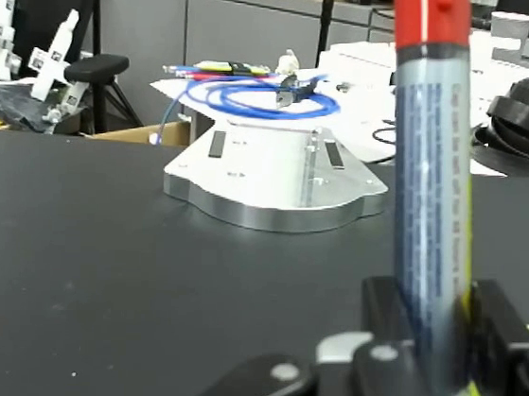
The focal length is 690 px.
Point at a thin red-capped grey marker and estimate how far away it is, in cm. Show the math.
Pixel: (432, 147)
Edges: (396, 149), (470, 149)
Span in the image = 470 − 396 = 74 px
Real span ≈ 1.7 cm
Depth = focal length × real span ÷ span in the image = 690 × 1.7 ÷ 74 = 15.9 cm
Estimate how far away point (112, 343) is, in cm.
36.5
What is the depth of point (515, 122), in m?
0.874
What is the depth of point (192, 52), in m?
2.885
